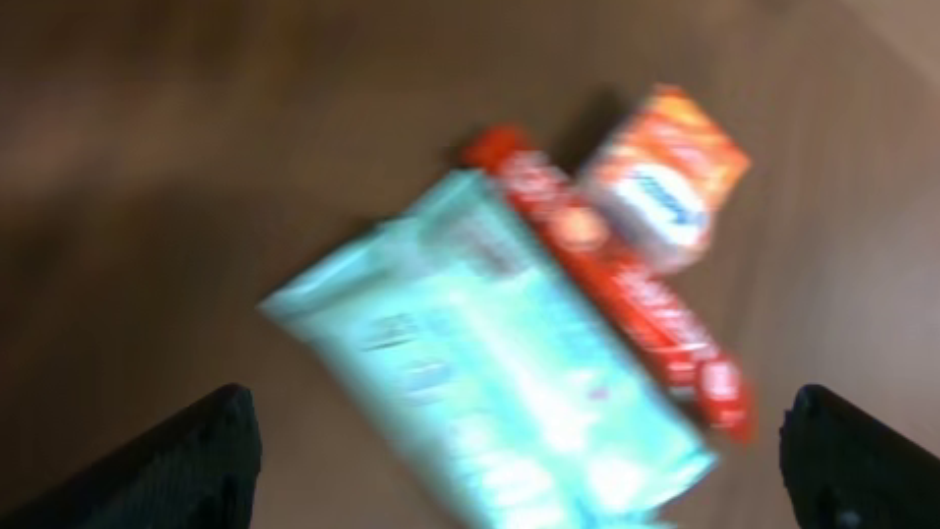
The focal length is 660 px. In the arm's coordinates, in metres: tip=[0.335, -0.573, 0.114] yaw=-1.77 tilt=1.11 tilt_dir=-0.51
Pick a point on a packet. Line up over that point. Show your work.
Packet: pixel (639, 302)
Where the gripper would land: (301, 502)
Error right in the picture ≈ 0.115 m
Error up in the picture ≈ 0.078 m
Picture right, in the arm's axes = (cos(yaw), sin(yaw)) = (cos(-1.77), sin(-1.77)) = (-0.198, -0.980)
Picture up, in the arm's axes = (-sin(yaw), cos(yaw)) = (0.980, -0.198)
Move = error right * picture right + error up * picture up = 0.115 * (-0.198, -0.980) + 0.078 * (0.980, -0.198) = (0.054, -0.128) m
Target = tip + move = (0.335, -0.573) + (0.054, -0.128) = (0.389, -0.701) m
Distance to move = sqrt(0.054^2 + (-0.128)^2) = 0.139 m
Lined up already (within 0.02 m)? 0.139 >= 0.02, so no
